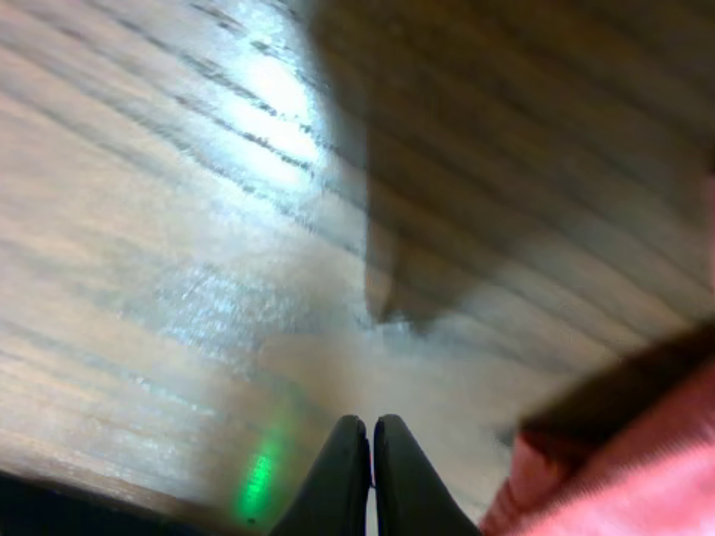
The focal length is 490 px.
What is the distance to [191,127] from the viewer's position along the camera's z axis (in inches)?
2.96

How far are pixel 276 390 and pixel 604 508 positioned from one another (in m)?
0.080

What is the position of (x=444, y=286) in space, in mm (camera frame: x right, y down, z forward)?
(16, 4, 91)

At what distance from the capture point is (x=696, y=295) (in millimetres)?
83

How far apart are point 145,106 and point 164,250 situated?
3.1 cm

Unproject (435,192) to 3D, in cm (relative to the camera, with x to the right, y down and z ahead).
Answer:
(1.2, -1.2, 7.7)

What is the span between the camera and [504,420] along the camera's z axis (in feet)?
0.397

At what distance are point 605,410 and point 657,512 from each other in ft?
0.078

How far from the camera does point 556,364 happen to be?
102 mm

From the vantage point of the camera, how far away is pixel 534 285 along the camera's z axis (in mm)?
87

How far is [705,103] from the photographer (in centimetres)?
6.0

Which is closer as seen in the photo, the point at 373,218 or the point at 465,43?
the point at 465,43

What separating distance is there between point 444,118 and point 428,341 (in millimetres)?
51

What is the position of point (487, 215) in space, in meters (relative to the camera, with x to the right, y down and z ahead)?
(0.021, -0.009, 0.078)

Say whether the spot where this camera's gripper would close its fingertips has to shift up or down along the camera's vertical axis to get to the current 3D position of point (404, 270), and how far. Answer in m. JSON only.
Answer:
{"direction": "up", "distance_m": 0.034}

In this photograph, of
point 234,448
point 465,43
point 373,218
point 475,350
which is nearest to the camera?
point 465,43

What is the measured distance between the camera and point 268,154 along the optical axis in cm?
7.7

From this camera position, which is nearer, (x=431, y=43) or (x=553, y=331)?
(x=431, y=43)

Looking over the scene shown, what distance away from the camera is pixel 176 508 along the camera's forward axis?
210 mm

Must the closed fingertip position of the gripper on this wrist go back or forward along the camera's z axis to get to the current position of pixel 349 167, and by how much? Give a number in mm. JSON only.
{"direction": "back", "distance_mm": 19}

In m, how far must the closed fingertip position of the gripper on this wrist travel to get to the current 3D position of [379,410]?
0.031

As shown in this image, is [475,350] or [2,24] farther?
[475,350]

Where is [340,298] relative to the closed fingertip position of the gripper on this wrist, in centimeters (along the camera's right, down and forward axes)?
(-0.5, -2.8, 0.3)

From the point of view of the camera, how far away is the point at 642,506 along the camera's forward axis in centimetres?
9.2

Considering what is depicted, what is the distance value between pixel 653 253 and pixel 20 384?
0.560 ft

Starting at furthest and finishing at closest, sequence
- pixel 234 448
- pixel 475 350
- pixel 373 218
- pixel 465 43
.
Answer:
1. pixel 234 448
2. pixel 475 350
3. pixel 373 218
4. pixel 465 43

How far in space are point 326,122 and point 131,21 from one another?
29 millimetres
